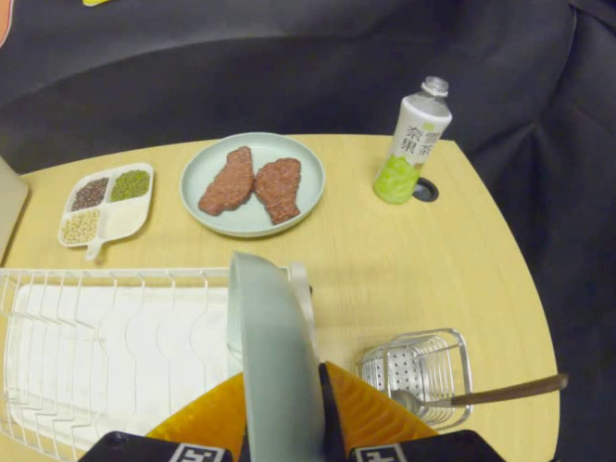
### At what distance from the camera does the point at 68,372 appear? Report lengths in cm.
That's 24.1 cm.

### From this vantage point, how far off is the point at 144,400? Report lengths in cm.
I'd estimate 24.4 cm.

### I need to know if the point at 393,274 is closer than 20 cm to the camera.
no

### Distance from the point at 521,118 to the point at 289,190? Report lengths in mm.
I'd say 717 mm.

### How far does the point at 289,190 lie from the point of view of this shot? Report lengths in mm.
I'd say 433 mm.

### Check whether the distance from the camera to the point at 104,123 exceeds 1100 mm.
no

